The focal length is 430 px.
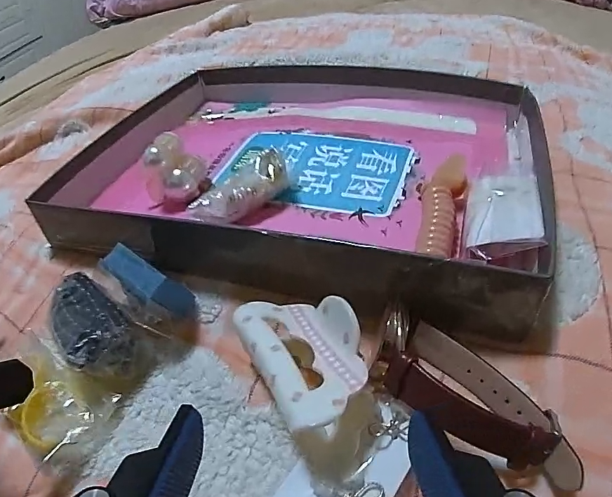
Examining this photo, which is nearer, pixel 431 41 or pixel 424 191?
pixel 424 191

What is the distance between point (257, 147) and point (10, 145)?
1.158 feet

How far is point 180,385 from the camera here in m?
0.178

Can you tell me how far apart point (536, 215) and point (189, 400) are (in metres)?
0.180

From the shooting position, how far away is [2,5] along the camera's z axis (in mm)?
1657

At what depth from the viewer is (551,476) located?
0.392ft

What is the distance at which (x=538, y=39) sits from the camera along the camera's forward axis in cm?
55.7

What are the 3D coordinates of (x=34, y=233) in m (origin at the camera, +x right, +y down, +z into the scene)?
(-0.207, -0.018, 0.283)

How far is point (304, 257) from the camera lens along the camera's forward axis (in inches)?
7.10

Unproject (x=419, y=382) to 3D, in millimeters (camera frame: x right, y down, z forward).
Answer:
(39, 45, 138)

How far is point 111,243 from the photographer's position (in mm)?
231

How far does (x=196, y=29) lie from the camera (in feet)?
2.390

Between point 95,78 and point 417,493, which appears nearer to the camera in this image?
point 417,493

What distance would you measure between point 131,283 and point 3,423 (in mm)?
106

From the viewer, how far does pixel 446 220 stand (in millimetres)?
205

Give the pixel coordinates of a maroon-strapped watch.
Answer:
(471, 403)

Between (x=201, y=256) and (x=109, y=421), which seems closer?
(x=109, y=421)

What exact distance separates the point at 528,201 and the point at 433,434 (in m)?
0.148
